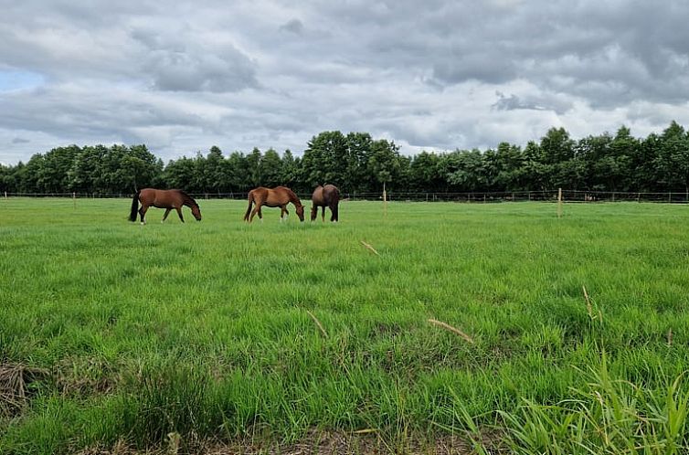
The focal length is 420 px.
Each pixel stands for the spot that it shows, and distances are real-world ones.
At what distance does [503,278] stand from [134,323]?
172 inches

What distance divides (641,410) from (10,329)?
474 cm

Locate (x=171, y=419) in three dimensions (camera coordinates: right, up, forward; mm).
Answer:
(-886, -984, 2143)

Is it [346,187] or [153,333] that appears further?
[346,187]

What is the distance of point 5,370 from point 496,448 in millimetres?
3267

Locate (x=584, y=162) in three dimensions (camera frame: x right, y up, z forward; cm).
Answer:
(3536, 963, 6172)

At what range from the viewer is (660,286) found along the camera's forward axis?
186 inches

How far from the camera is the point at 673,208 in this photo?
102 feet

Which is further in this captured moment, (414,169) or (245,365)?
(414,169)

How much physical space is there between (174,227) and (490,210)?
23.1 m

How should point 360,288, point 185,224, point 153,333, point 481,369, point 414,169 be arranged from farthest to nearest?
point 414,169 → point 185,224 → point 360,288 → point 153,333 → point 481,369

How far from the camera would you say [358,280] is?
18.5 ft

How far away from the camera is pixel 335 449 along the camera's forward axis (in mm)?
2154

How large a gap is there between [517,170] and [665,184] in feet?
61.0

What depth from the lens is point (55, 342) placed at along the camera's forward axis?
11.5ft

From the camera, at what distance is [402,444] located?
6.73 ft

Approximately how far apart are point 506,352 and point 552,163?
7122 centimetres

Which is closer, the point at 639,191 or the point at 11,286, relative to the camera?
the point at 11,286

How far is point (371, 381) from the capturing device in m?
2.80

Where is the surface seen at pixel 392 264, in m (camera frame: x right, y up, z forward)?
(0.76, -0.59, 6.63)

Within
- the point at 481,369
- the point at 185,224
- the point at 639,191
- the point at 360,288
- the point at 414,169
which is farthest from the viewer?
the point at 414,169

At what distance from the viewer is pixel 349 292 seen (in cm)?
494

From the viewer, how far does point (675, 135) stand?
206 ft
